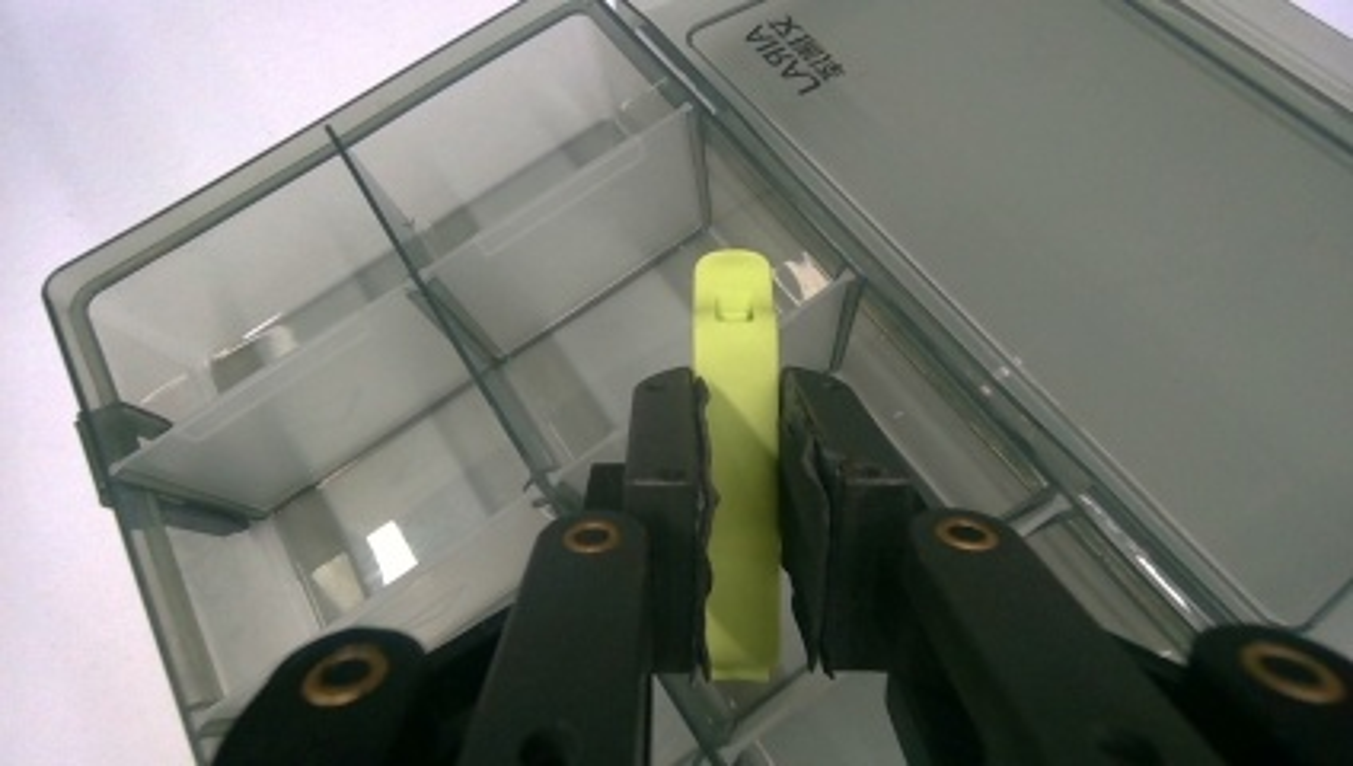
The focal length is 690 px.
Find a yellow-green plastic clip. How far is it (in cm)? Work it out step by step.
Position in the image: (735, 464)
Edge pixels: (737, 250), (737, 681)
Size in the image = 681 − 250 = 431 px
Physical size ≈ 5.8 cm
Depth = focal length × physical size ÷ size in the image = 690 × 5.8 ÷ 431 = 9.3 cm
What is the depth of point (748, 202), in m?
0.160
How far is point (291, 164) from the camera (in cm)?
14.6
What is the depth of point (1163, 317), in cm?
14.7
